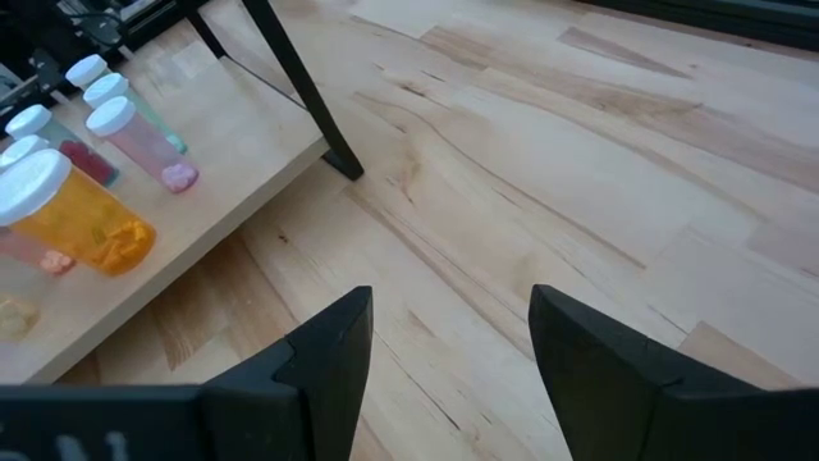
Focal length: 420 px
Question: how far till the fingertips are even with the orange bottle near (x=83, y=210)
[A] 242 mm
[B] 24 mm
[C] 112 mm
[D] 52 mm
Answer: [C]

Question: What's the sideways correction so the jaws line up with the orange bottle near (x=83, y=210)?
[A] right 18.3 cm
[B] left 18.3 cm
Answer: [B]

